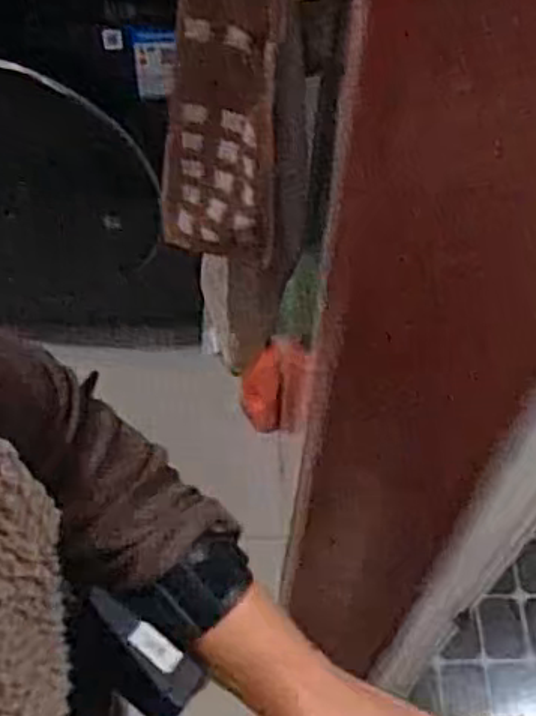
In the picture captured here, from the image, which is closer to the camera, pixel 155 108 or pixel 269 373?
pixel 155 108

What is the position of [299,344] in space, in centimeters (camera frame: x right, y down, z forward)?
(5.0, -2.2, 131.1)

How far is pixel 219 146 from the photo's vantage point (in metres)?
0.645

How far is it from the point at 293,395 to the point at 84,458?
0.934 metres

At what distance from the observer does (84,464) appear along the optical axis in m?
0.435

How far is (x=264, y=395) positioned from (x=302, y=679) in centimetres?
94.7

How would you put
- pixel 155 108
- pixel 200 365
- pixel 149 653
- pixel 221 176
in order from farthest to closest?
pixel 200 365
pixel 155 108
pixel 221 176
pixel 149 653

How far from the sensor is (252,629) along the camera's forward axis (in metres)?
0.434

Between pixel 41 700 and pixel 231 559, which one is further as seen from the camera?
pixel 231 559

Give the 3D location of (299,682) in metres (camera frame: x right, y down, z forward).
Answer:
(0.016, 0.159, 0.428)

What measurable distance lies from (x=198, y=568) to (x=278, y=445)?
0.972m

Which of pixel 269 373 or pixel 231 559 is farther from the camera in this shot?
pixel 269 373

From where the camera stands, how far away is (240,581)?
44.1 centimetres

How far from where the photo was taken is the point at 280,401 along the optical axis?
54.10 inches

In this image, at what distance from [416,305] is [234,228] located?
0.180 m

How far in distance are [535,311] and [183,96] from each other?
1.108 feet

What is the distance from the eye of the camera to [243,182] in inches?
25.88

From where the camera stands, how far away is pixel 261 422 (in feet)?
4.604

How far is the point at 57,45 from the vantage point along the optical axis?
41.29 inches

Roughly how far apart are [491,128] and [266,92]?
0.175m

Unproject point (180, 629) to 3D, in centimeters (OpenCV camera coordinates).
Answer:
(-4.2, 13.2, 42.6)

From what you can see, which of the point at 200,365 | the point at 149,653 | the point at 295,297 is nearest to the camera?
the point at 149,653

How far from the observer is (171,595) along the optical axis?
1.407 ft
